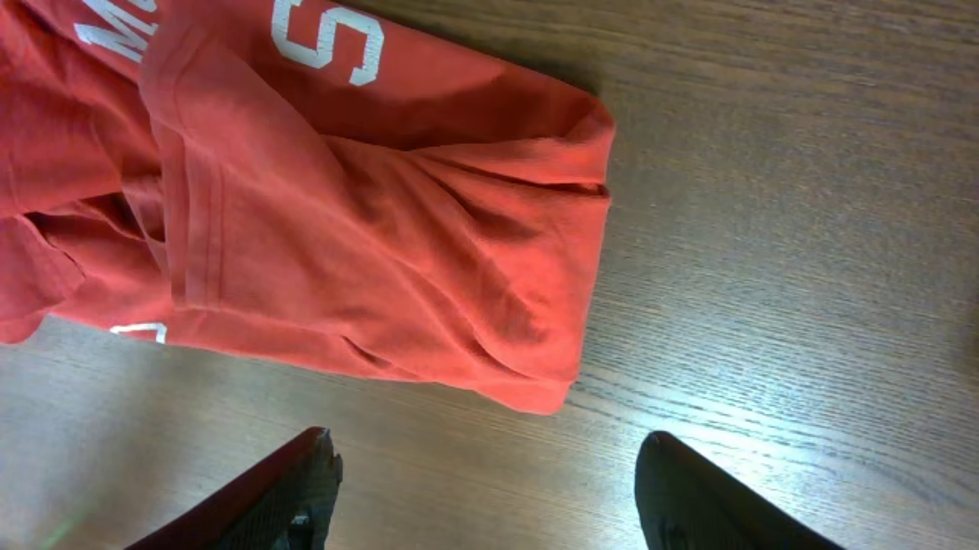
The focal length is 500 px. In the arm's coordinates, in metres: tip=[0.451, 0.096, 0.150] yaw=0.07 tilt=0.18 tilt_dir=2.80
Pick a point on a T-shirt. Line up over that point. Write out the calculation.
T-shirt: at (303, 196)
Going straight down, the gripper lands at: (533, 264)
Gap right in the image: about -0.093 m
Gap up in the image: about 0.025 m
Image right, in the arm's axes = (cos(yaw), sin(yaw)) = (cos(0.07), sin(0.07)) = (0.998, 0.070)
Image up, in the arm's axes = (-sin(yaw), cos(yaw)) = (-0.070, 0.998)
Move = gap right * image right + gap up * image up = -0.093 * (0.998, 0.070) + 0.025 * (-0.070, 0.998) = (-0.095, 0.018) m
New position = tip + move = (0.451, 0.096) + (-0.095, 0.018) = (0.356, 0.114) m
Distance to move = sqrt((-0.095)^2 + 0.018^2) = 0.097 m
Lined up before the move (within 0.02 m)? 0.097 >= 0.02, so no
